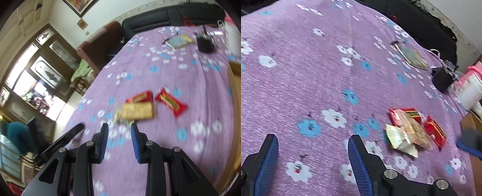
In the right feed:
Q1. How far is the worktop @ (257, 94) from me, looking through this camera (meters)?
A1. Roughly 0.142 meters

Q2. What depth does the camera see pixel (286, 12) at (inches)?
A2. Roughly 10.4 inches

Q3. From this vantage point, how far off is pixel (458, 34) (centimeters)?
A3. Roughly 166.2 centimeters

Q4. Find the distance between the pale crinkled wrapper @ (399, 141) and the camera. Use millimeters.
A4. Roughly 204 millimeters

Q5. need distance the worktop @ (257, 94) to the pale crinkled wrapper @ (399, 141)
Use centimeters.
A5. Roughly 16.1 centimeters

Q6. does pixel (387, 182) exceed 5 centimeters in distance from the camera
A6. Yes

